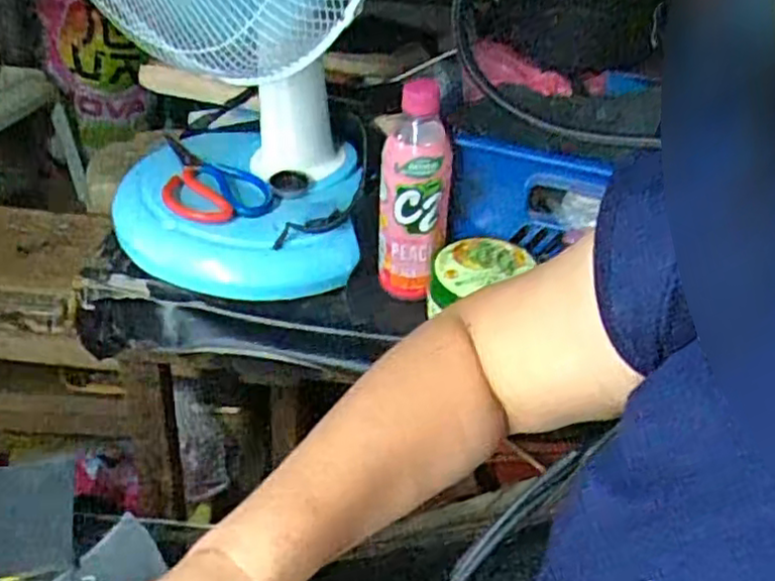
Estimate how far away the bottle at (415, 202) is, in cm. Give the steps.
Edges: (423, 77), (406, 300)
Actual span across the view ≈ 19.8 cm
Span in pixels = sqrt((423 - 406)^2 + (300 - 77)^2) = 224 px
Focal length ≈ 710 px
Distance = focal length * actual span / span in pixels = 710 * 19.8 / 224 = 62.8 cm
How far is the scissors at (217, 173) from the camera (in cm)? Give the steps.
Edges: (168, 144), (278, 199)
Actual span across the view ≈ 12.5 cm
Span in pixels = sqrt((278 - 168)^2 + (199 - 144)^2) = 123 px
Distance = focal length * actual span / span in pixels = 710 * 12.5 / 123 = 72.2 cm
